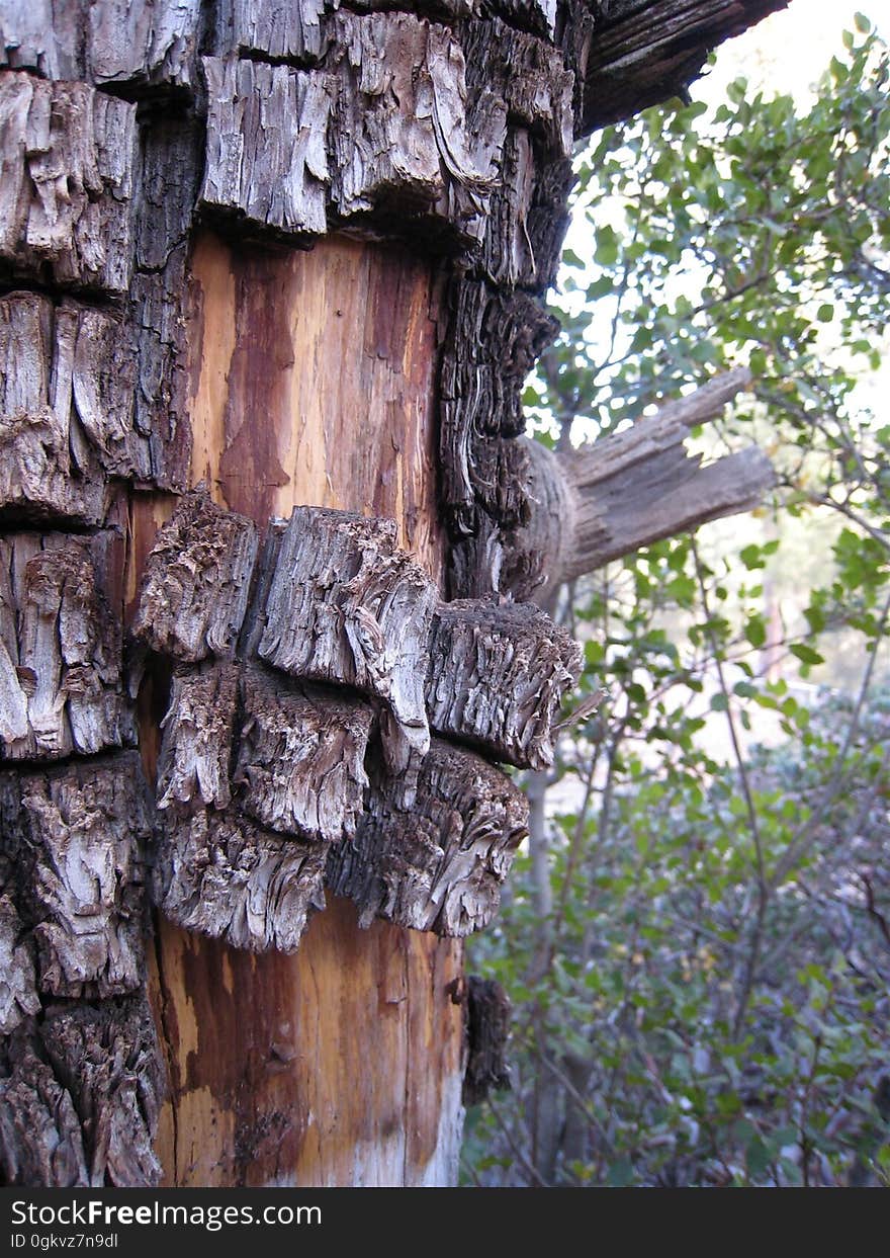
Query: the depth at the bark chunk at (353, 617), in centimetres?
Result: ~42.5 centimetres
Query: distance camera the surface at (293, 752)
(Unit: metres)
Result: ~0.422 metres
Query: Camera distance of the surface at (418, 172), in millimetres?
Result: ~448 millimetres
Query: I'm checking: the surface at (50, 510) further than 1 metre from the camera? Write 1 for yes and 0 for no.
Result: 0
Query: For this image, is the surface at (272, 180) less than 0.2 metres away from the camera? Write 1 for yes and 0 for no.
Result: 0
